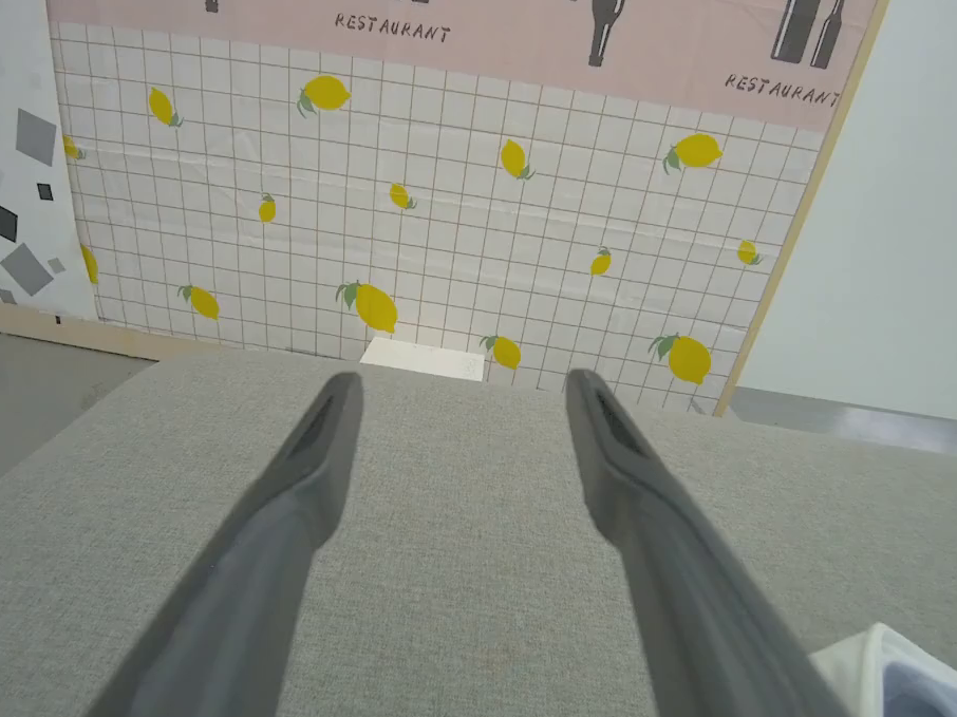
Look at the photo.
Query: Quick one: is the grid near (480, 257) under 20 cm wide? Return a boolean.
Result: false
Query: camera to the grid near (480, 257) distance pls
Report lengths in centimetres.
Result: 91.8 cm
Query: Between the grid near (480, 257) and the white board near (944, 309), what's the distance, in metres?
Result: 1.021 m
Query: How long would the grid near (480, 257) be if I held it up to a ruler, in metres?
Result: 1.258 m
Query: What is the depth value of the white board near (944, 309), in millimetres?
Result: 1059 mm
